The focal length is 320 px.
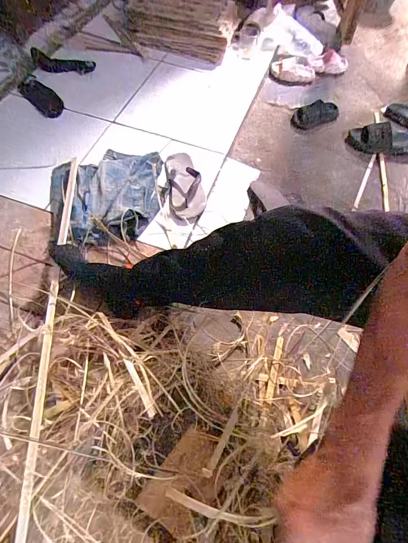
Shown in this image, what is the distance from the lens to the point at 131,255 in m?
0.818

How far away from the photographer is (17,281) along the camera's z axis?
30.90 inches

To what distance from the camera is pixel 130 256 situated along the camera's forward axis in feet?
2.688

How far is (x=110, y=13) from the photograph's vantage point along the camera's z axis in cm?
119.2

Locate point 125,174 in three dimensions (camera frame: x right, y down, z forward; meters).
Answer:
(-0.225, -0.277, 0.924)

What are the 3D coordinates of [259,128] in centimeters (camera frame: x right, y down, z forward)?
(19.0, -49.3, 112.1)

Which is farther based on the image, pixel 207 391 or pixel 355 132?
pixel 355 132

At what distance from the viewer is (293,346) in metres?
0.773

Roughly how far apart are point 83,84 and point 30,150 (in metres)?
0.440

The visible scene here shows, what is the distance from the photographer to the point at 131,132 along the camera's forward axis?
1.045 meters

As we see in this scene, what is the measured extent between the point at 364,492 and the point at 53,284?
2.133ft

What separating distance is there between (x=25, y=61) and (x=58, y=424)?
1.236 m

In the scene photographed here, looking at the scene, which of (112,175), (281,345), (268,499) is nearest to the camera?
(268,499)

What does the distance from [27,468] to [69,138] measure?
3.095 feet

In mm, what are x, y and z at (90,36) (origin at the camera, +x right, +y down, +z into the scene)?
(-406, -843, 1163)

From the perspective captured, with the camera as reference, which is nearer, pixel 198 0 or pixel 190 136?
pixel 198 0

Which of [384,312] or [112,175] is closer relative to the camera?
[384,312]

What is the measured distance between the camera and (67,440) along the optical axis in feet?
1.930

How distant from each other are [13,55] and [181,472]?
1390 mm

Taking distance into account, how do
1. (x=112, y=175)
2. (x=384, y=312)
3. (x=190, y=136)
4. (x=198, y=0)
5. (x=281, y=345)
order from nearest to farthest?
(x=384, y=312)
(x=281, y=345)
(x=112, y=175)
(x=198, y=0)
(x=190, y=136)

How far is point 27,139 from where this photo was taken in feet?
3.415

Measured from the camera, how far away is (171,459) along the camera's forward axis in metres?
0.608

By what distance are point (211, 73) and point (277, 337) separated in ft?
3.483
